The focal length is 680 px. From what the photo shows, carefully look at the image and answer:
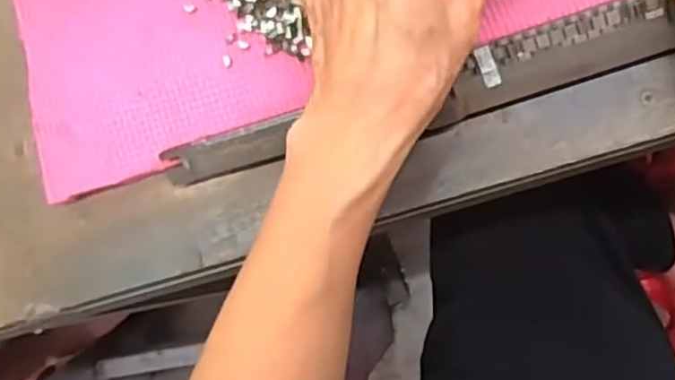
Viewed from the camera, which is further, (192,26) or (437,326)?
(437,326)

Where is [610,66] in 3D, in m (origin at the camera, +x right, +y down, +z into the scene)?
(0.135, -0.061, 0.319)

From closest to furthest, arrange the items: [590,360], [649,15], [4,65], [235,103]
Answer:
[649,15] < [235,103] < [4,65] < [590,360]

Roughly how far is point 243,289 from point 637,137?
0.206 m

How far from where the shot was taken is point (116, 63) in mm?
400

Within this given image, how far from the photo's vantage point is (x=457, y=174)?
35.6cm

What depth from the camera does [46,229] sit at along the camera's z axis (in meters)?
0.419

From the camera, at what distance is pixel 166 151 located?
1.262 ft

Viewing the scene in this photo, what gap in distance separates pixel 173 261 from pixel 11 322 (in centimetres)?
10.5

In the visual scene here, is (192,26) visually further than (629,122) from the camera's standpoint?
Yes

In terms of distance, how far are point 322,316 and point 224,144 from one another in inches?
4.49

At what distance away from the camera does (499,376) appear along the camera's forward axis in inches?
21.97

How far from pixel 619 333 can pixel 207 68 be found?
383mm

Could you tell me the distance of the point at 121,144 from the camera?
1.290 ft

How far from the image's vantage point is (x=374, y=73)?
0.287 m

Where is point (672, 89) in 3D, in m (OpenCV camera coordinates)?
(0.170, -0.051, 0.323)

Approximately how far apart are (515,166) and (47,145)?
0.852 feet

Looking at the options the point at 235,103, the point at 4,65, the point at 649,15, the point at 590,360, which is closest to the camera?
the point at 649,15

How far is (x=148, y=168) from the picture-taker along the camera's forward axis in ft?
1.278

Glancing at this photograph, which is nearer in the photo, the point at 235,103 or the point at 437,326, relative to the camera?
the point at 235,103

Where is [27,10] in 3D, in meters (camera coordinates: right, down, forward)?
(-0.176, -0.105, 0.418)

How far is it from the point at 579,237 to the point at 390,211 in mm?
253

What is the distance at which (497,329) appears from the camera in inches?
22.23
